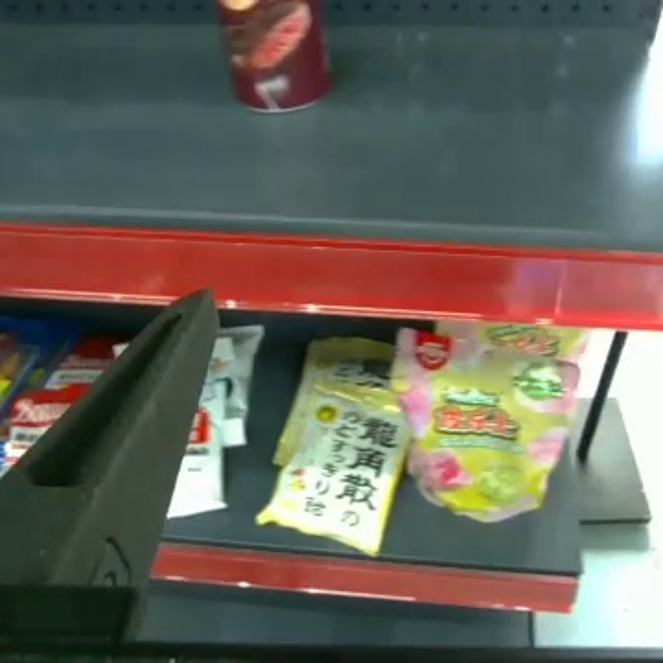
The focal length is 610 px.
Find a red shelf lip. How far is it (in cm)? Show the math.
Location: (363, 258)
Edge pixels: (268, 310), (271, 237)
Apparent size = √((271 − 268)² + (310 − 237)²) = 73 px
True size ≈ 4.0 cm
Distance = focal length × true size / apparent size = 610 × 4.0 / 73 = 33.4 cm
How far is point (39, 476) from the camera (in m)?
0.08
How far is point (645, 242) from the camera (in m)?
0.31
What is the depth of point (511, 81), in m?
0.44
